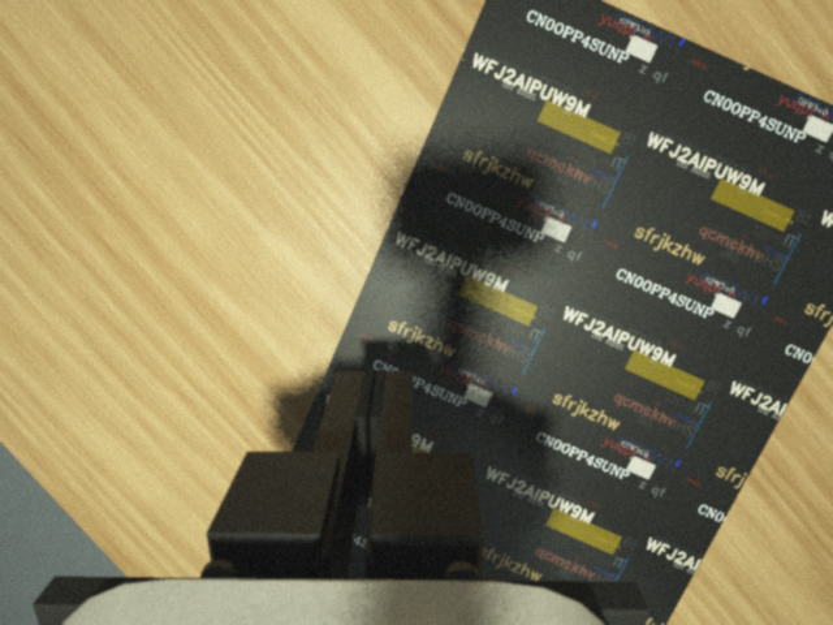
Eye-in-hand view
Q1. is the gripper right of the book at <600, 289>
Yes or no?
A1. no

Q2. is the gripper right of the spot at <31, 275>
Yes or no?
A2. yes

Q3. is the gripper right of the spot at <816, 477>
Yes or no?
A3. no

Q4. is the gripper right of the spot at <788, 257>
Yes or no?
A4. no

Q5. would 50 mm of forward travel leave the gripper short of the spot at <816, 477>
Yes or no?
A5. yes

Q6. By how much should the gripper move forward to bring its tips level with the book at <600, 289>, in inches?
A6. approx. 2.2 in

